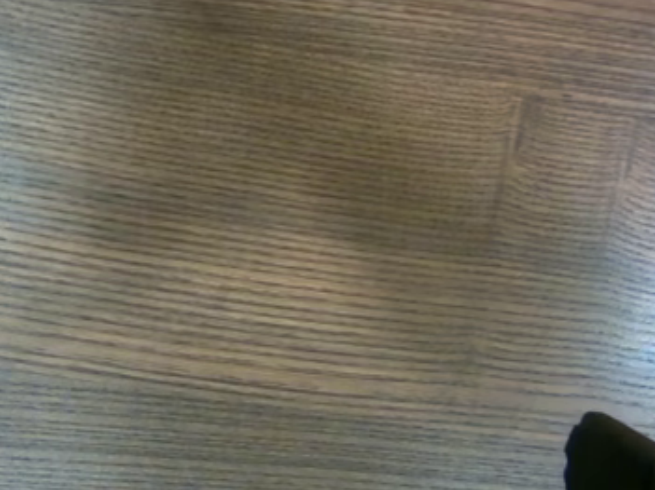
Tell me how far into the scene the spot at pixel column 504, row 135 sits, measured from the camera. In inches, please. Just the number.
7.3

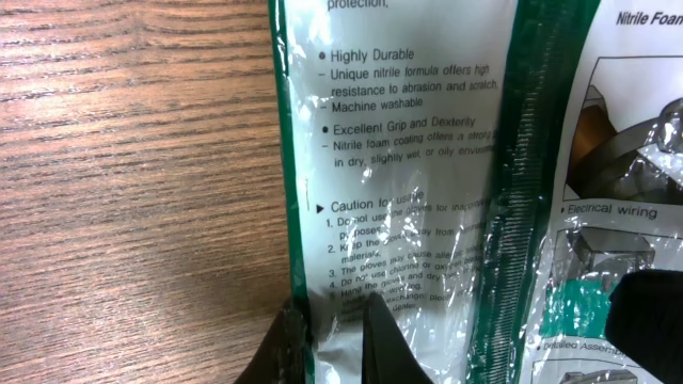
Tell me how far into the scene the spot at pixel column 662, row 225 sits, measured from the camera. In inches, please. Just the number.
3.9

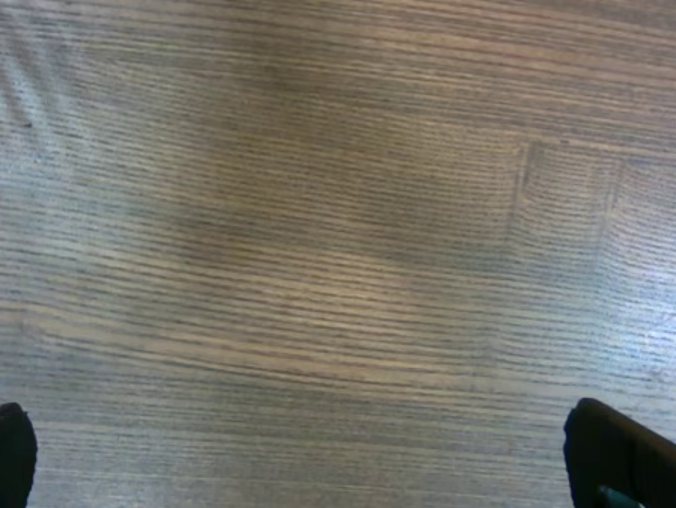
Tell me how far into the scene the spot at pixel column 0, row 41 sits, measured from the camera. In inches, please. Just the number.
6.1

